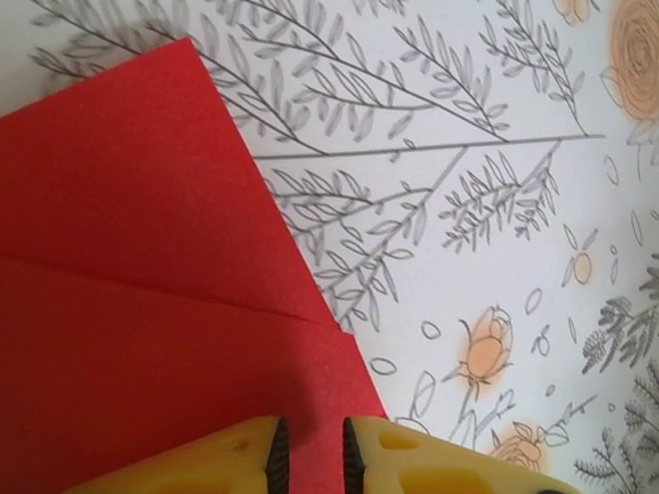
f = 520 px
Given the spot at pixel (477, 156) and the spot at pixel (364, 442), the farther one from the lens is the spot at pixel (477, 156).
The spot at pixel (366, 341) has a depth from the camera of 109 millimetres.
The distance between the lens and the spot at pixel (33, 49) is 72 millimetres.
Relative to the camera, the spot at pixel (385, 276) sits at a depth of 112 millimetres.
